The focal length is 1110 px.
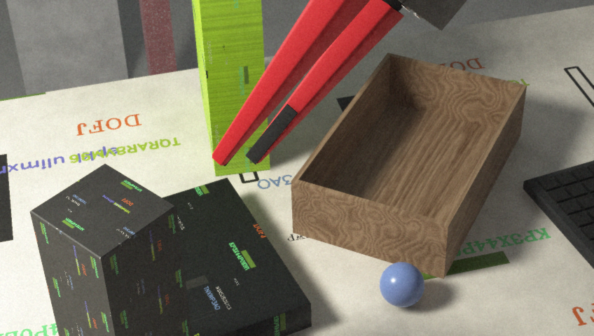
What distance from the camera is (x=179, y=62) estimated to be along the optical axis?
2.84 m

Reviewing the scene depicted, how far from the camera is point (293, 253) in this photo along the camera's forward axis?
1.05 m

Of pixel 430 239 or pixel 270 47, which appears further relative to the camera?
pixel 270 47

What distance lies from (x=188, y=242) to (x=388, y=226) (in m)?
0.18

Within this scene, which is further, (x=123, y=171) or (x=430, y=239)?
(x=123, y=171)

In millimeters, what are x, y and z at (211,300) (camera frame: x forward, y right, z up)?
(959, -73, -114)

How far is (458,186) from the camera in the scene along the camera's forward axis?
3.646 ft

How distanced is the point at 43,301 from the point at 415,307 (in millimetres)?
335

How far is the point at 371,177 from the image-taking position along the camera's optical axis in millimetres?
1126

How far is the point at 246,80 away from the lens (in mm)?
1069

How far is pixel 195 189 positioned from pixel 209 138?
118mm

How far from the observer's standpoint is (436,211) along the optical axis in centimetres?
108.3

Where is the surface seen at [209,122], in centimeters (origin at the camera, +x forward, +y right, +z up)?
(112.7, -8.9, 4.6)

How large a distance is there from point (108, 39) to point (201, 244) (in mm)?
1744

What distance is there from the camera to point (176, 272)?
2.595ft

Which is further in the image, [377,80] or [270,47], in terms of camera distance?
[270,47]

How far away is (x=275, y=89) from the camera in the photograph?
0.50 meters
